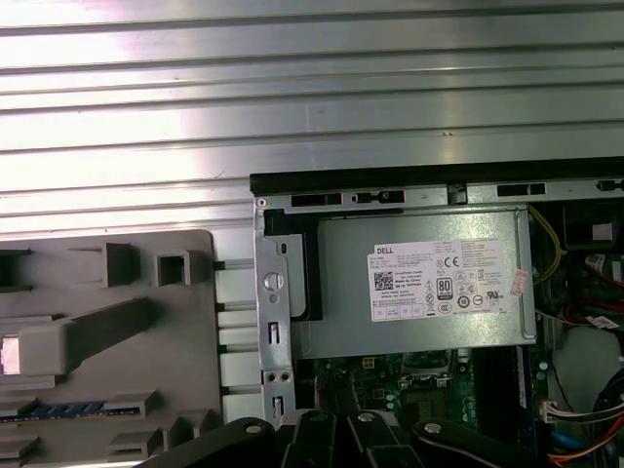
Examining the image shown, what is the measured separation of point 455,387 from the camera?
1.160 feet

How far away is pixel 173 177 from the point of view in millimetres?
373

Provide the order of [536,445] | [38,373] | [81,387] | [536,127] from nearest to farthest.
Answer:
[38,373]
[536,445]
[81,387]
[536,127]

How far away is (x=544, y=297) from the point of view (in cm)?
36.5

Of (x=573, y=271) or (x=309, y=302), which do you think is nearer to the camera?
(x=309, y=302)

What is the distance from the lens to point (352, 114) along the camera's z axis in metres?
0.379

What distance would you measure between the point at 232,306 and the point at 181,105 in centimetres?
20.2

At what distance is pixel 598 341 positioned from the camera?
0.368m

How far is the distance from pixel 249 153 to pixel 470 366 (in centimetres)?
29.0

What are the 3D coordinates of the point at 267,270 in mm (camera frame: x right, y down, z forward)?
(-23, 17, 200)

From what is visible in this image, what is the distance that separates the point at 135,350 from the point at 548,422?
379 mm

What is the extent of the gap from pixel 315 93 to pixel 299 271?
23.9 cm

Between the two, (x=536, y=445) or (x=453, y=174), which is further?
(x=536, y=445)

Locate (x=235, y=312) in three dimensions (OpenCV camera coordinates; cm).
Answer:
(-7.3, 7.1, 36.9)

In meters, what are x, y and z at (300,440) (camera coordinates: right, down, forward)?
(-0.003, 0.050, 0.096)

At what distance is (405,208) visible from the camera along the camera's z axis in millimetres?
207

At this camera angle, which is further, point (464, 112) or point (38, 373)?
point (464, 112)

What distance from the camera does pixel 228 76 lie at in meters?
0.378

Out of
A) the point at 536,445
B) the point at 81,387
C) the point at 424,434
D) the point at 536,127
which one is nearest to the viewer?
the point at 424,434

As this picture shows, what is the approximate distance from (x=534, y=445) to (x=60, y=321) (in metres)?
0.376

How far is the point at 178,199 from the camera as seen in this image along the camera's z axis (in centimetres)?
37.2

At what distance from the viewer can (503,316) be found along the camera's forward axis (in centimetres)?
21.6

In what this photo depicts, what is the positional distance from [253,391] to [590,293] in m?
0.334
